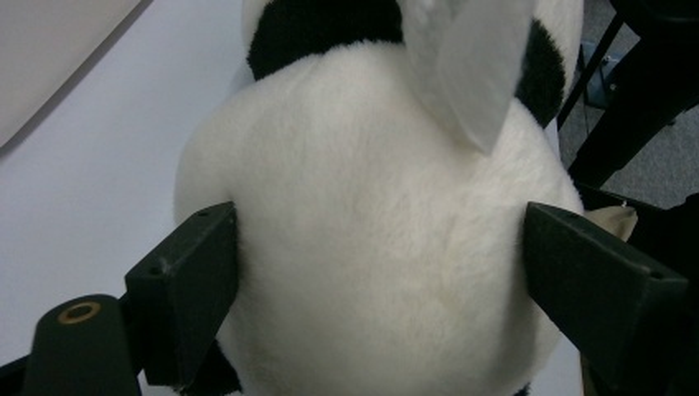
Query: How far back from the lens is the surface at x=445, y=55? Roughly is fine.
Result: around 98 millimetres
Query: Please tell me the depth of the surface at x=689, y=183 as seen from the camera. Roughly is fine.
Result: around 1063 millimetres
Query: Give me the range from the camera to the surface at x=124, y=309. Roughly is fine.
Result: around 63 millimetres
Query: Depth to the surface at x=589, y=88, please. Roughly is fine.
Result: around 1201 millimetres
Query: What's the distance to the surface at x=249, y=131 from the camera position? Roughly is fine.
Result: around 120 millimetres
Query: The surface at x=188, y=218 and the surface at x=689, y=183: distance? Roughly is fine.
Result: around 1440 millimetres
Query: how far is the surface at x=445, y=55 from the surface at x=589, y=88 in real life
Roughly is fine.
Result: around 1394 millimetres
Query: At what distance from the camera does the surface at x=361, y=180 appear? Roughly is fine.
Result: around 105 millimetres
